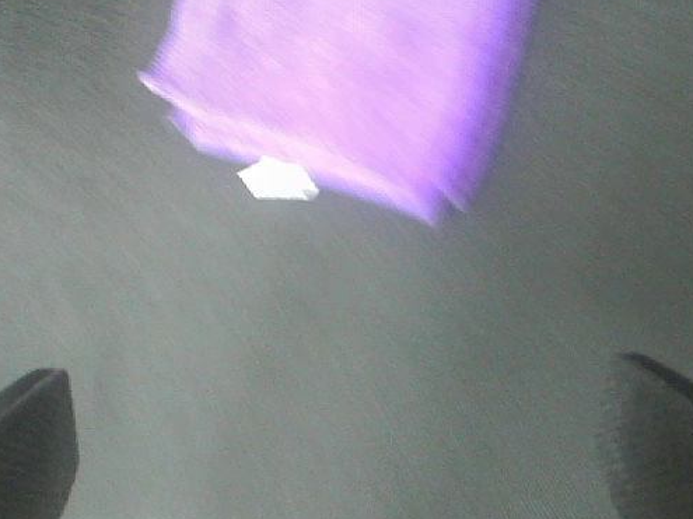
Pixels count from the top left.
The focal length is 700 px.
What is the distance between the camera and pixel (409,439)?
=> It's roughly 13.2 inches from the lens.
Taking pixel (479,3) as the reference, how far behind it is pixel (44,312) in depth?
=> The gap is 6.0 inches.
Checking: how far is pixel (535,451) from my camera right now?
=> Looks like 12.1 inches.
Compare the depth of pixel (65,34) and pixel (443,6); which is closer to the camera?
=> Pixel (443,6) is in front.
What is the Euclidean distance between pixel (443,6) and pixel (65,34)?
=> About 9.5 inches apart.
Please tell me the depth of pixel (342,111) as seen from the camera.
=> Roughly 12.8 inches.
